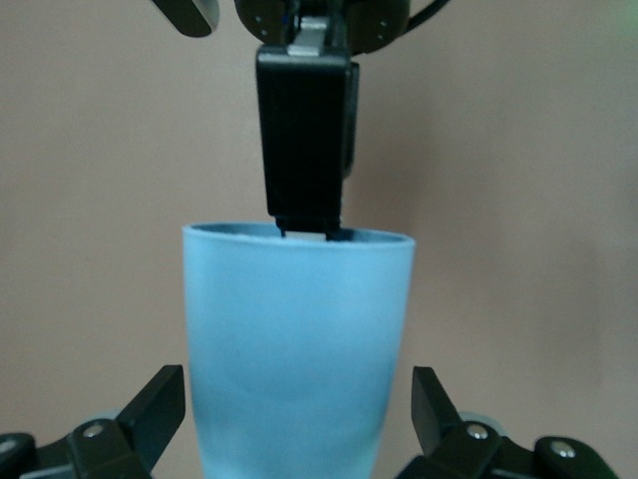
Q: I want to know how far the cup at (x=296, y=349) is from the camera.
A: It's roughly 135 mm from the lens.
Q: Has the spot at pixel (x=512, y=270) got more than 300 mm of space between it and the camera?
A: Yes
Q: I'd like to know the distance between the spot at pixel (x=555, y=388) and the cup at (x=296, y=349).
A: Approximately 453 mm.
